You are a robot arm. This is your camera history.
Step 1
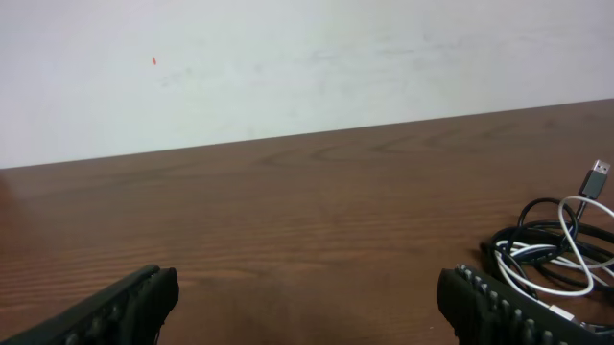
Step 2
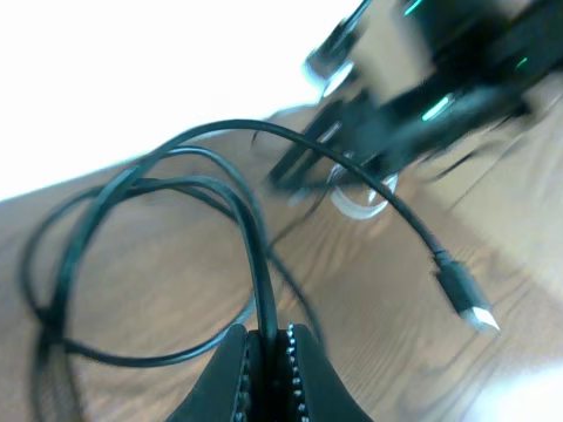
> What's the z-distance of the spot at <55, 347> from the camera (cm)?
Roughly 40.0 centimetres from the viewpoint.
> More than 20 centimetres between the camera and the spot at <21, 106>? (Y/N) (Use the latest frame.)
Y
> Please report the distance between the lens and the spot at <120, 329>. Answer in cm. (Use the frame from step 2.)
43.6 centimetres, roughly.
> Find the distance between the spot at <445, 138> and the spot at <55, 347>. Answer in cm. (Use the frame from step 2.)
It comes to 43.2 centimetres.
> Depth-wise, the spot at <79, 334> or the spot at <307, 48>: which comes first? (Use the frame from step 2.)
The spot at <79, 334> is closer.
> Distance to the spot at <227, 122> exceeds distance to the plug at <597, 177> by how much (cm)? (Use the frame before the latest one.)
Estimated 29.3 centimetres.
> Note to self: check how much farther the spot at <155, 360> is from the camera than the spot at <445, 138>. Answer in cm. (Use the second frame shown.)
The gap is 14.1 centimetres.
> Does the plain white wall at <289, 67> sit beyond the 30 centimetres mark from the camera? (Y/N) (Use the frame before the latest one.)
Y
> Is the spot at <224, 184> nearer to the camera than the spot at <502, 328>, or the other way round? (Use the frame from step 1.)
That's the spot at <502, 328>.
